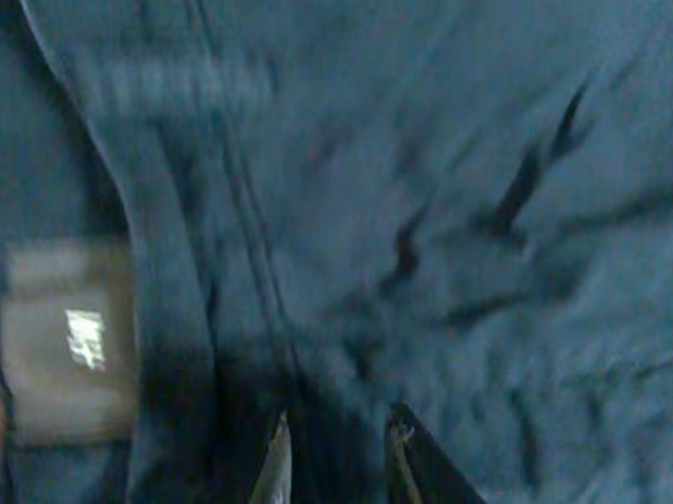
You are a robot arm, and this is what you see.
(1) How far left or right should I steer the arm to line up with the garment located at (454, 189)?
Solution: 3 centimeters to the right.
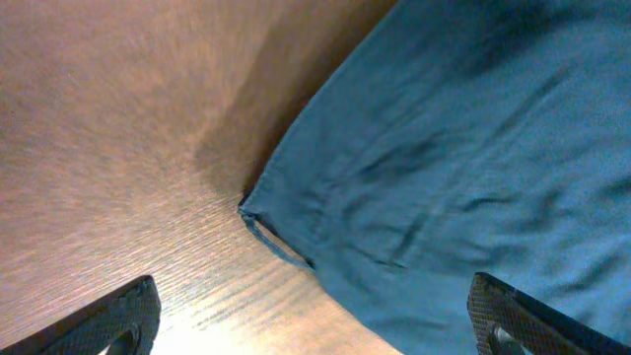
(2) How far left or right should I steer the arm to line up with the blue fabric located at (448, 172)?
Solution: 8 centimeters to the right.
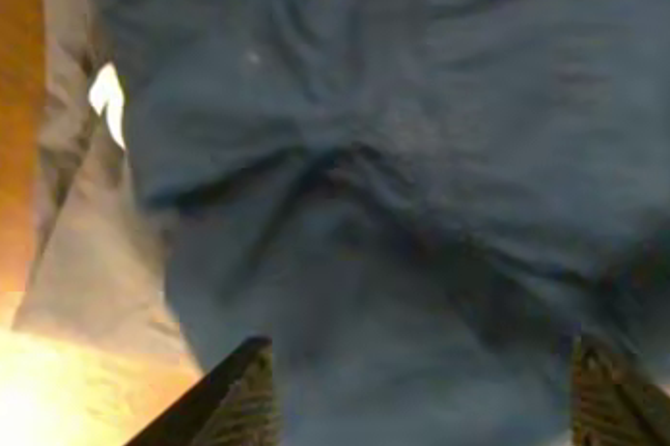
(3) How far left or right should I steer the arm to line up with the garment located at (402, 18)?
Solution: 1 centimeter to the left.
